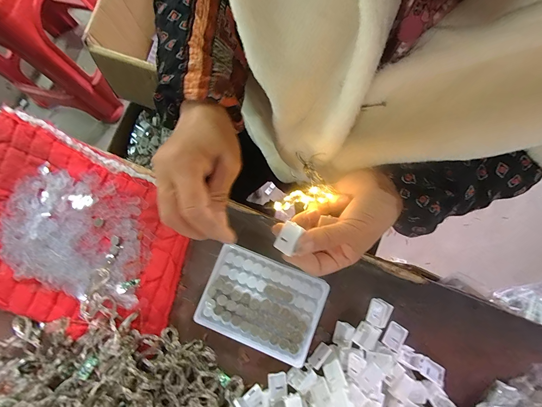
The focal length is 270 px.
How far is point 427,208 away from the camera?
249mm

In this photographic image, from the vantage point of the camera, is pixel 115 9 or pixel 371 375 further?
pixel 115 9

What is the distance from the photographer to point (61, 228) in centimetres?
33.4

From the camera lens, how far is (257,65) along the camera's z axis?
23.2 cm

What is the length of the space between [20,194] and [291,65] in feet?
1.219

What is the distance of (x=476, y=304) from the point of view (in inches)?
12.68

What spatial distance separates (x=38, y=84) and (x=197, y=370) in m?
1.392

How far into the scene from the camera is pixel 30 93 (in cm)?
102.2

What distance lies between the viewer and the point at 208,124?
9.19 inches

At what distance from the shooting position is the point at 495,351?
314mm

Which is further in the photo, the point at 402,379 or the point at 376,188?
the point at 402,379

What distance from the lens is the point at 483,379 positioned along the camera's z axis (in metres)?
0.309

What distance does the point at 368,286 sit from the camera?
32.9 cm

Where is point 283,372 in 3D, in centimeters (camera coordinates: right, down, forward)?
(1.4, 19.0, 30.6)

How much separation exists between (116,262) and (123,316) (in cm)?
6.4

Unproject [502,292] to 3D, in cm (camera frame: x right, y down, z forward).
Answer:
(79.0, 30.4, 92.9)

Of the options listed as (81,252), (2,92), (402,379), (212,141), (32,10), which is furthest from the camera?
(2,92)

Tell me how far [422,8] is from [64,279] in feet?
1.416

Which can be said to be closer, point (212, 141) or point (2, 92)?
point (212, 141)

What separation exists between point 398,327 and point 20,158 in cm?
51.5

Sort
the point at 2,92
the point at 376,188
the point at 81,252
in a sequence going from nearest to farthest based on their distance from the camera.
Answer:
the point at 376,188
the point at 81,252
the point at 2,92

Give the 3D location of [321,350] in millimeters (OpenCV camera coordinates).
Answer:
(59, 169, 314)

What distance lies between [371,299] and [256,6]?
0.315 m
